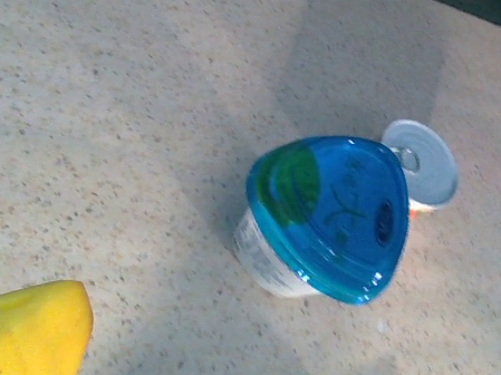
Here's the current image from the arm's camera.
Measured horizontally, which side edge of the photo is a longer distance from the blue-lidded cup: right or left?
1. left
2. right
1
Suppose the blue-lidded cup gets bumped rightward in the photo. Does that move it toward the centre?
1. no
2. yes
1
